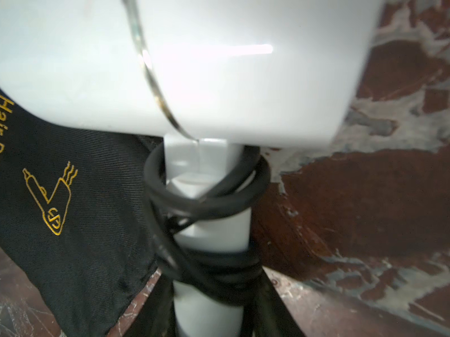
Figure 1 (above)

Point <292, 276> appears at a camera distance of 102 mm.
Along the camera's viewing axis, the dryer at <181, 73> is 44 mm out.
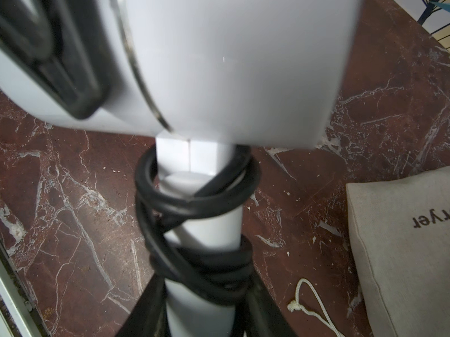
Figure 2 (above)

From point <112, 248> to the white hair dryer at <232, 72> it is 280 mm.
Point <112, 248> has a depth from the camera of 242 mm.
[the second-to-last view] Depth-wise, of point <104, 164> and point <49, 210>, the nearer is point <104, 164>.
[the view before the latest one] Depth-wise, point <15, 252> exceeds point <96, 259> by 33 mm.
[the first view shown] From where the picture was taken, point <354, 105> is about 82 mm away.
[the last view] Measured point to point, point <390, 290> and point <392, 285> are 5 mm apart.
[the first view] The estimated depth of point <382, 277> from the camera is 89 mm.
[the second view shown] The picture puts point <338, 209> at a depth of 287 mm.
